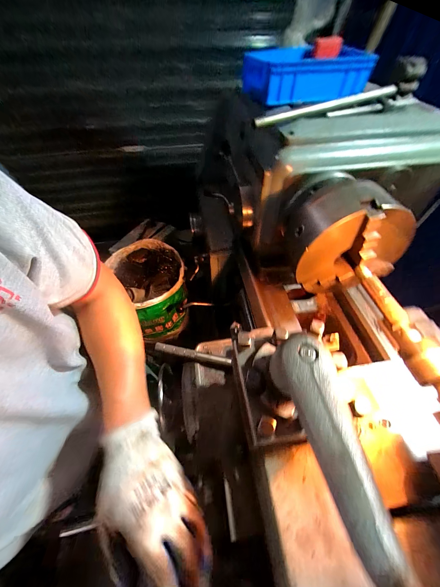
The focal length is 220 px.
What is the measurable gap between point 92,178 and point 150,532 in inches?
81.02

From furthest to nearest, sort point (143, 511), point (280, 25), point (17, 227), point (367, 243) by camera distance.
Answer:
point (280, 25)
point (367, 243)
point (143, 511)
point (17, 227)

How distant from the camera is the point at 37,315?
0.208m

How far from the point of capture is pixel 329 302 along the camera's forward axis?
73.2 cm

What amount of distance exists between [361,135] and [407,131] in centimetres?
11.3

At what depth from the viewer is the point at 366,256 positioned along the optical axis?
0.436 meters

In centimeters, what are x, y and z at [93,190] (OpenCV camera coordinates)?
(-98.6, -80.4, 175.4)

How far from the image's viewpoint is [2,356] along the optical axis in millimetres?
202

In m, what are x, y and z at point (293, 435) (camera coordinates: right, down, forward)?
(0.087, 0.169, 0.267)

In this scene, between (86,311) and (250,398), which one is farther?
(86,311)

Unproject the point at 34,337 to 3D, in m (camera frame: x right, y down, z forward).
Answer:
(-0.188, 0.045, 0.228)

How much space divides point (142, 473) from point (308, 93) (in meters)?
0.797

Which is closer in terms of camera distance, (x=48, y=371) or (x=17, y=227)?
(x=17, y=227)

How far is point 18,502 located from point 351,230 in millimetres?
627

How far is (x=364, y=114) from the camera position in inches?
20.24

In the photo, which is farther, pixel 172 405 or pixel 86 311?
pixel 172 405

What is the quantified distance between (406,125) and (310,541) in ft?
2.608

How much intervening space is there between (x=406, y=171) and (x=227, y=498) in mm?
751

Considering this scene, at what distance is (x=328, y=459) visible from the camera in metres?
0.183

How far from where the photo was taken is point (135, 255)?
115.3 centimetres

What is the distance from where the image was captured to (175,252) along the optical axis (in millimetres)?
1109

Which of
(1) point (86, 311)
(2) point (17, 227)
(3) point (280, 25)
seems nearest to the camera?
(2) point (17, 227)

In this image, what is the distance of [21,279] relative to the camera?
193mm
